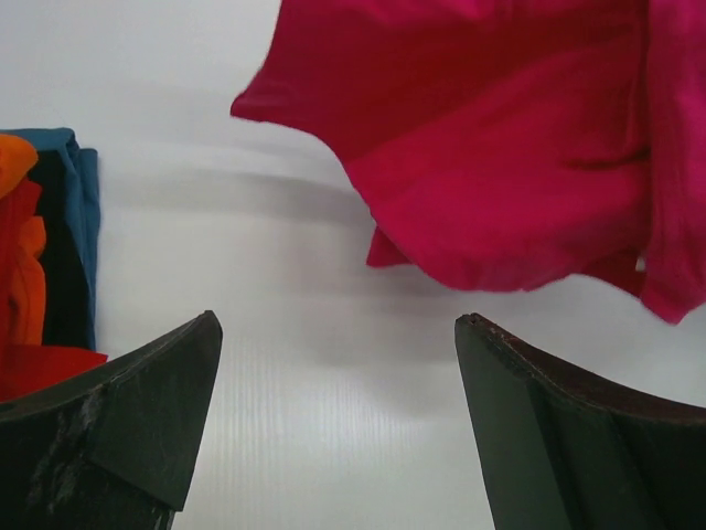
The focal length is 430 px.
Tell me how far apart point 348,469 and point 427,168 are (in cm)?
22.0

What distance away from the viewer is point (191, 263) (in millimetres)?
345

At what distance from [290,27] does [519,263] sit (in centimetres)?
18.0

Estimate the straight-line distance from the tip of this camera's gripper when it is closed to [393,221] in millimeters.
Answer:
130

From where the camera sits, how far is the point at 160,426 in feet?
0.345

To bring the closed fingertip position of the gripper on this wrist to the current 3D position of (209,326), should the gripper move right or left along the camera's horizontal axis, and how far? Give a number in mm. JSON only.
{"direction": "left", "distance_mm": 42}

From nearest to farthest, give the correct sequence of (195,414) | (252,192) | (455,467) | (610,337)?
(195,414) → (455,467) → (252,192) → (610,337)

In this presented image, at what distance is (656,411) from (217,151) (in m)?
0.399

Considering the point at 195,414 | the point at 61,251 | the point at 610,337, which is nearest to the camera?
the point at 195,414

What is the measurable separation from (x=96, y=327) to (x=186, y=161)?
16.3cm

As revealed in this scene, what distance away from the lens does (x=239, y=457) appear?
296 mm

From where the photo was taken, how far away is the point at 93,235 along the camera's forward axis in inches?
12.69

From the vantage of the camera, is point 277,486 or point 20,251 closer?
point 20,251

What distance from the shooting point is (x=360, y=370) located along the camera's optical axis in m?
0.351

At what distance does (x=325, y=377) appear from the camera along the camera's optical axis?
1.113 feet

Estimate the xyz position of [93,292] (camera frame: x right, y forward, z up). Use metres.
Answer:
(-0.187, 0.305, -0.015)

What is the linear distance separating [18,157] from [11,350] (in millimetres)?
109

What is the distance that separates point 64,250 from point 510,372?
0.309 meters

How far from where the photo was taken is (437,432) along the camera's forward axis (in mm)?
349

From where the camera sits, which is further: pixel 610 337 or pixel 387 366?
pixel 610 337

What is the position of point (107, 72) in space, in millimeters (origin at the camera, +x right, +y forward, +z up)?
(-233, 401, 186)

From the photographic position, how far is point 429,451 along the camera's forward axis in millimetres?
340

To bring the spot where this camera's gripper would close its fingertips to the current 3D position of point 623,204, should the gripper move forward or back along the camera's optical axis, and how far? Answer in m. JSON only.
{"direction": "forward", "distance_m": 0.063}

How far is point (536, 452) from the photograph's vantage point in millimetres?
85

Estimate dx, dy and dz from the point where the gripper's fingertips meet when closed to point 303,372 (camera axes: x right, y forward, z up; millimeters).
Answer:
(-34, 186, -61)

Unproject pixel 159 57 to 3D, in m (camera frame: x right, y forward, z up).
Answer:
(-0.196, 0.427, 0.212)

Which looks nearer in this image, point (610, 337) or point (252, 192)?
point (252, 192)
